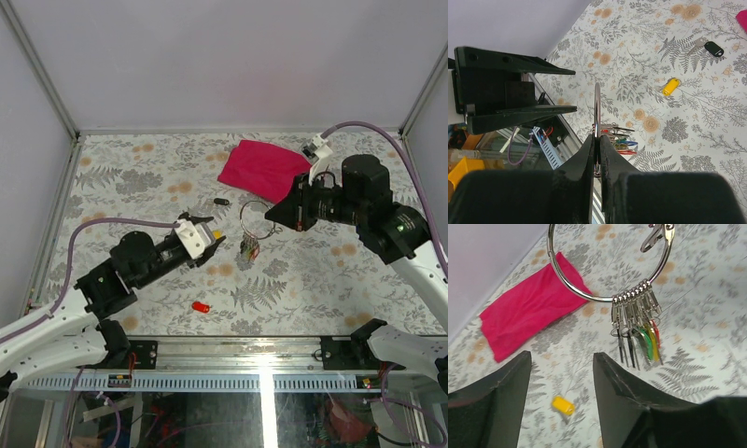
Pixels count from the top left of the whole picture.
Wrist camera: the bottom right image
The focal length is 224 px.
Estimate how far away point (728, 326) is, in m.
0.390
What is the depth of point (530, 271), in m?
0.708
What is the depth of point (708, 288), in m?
0.444
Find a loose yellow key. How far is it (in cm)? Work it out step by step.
Pixel: (563, 405)
Opposite edges: (552, 399), (573, 411)
Size in the image = √((573 − 552)² + (411 − 399)²) = 24 px
Actual size ≈ 4.7 cm
Depth = focal length × actual size ÷ size in the image = 224 × 4.7 ÷ 24 = 43.9 cm
